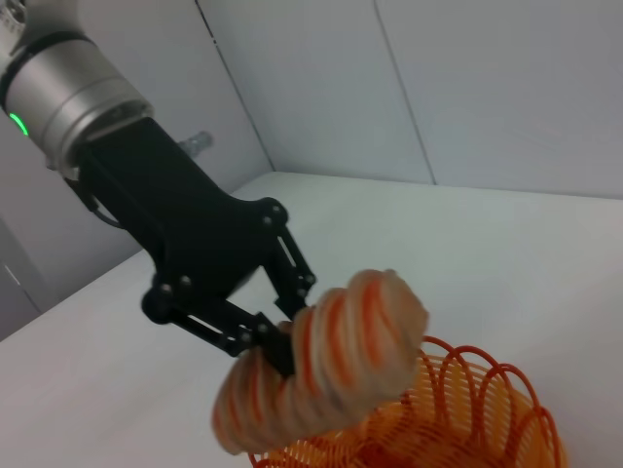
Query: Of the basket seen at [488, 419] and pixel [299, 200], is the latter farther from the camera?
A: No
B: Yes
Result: B
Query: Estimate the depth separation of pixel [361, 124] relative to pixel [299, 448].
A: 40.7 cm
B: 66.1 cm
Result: A
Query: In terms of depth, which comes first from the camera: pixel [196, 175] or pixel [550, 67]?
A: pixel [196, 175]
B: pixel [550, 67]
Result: A
